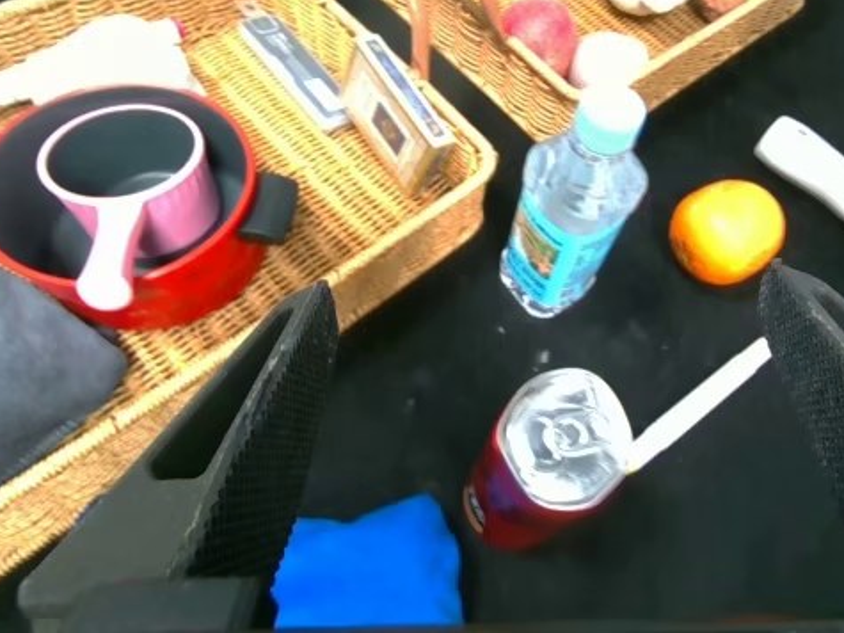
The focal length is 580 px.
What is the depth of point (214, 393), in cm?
8.7
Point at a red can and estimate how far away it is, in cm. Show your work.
Position in the image: (549, 472)
Endpoints: (499, 422), (598, 506)
Size in the image = sqrt((598 - 499)^2 + (506 - 422)^2) = 130 px
Real size ≈ 4.8 cm
Depth = focal length * real size / size in the image = 580 * 4.8 / 130 = 21.4 cm
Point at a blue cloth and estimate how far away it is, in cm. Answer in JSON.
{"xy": [366, 573], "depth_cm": 27.9}
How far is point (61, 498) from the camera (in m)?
0.286
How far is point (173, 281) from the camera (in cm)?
31.1
